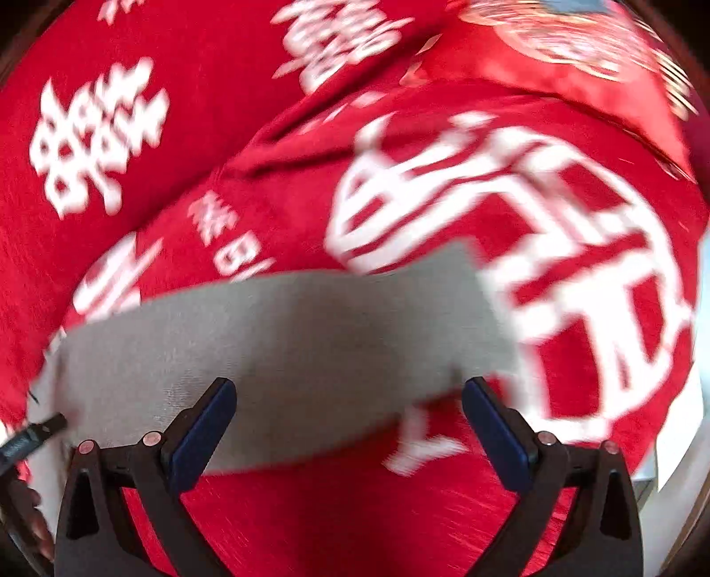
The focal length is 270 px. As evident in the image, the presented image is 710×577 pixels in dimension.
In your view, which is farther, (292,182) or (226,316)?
(292,182)

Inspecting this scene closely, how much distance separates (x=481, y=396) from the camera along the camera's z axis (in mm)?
92

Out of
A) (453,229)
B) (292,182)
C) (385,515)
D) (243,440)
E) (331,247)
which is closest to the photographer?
(385,515)

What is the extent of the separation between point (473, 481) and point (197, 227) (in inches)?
12.24

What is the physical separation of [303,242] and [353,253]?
4.3cm

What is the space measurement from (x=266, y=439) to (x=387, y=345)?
0.086 meters

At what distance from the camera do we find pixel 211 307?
177mm

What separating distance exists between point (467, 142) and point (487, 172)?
0.030 meters

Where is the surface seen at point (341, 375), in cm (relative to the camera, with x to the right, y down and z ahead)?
(-0.4, 3.9, 14.4)

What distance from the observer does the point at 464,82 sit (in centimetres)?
22.1

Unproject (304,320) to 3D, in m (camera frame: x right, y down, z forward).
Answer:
(-0.027, 0.011, 0.162)

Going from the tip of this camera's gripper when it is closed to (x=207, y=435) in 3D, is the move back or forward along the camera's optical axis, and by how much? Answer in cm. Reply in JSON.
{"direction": "back", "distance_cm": 4.9}

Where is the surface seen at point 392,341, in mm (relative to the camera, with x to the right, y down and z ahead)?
(23, 21, 147)

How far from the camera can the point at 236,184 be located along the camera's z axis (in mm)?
276

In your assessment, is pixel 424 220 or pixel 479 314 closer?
pixel 479 314

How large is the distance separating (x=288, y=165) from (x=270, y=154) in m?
0.026

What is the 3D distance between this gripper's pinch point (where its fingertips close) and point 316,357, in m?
0.030

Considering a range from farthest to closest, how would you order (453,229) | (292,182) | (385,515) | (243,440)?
(292,182) > (453,229) > (243,440) > (385,515)

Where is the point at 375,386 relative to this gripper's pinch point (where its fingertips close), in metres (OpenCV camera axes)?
(0.012, 0.008, 0.010)

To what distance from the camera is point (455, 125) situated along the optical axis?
16.3 centimetres

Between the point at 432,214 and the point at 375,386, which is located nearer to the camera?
the point at 375,386

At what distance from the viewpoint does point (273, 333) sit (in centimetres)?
16.2

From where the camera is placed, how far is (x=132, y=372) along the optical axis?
16.6cm

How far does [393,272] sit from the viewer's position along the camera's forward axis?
16.8 centimetres

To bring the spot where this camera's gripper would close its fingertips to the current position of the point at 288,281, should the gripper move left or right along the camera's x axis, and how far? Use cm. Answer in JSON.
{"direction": "left", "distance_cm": 4.1}

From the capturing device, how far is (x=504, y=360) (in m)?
0.126

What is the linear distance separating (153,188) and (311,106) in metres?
0.219
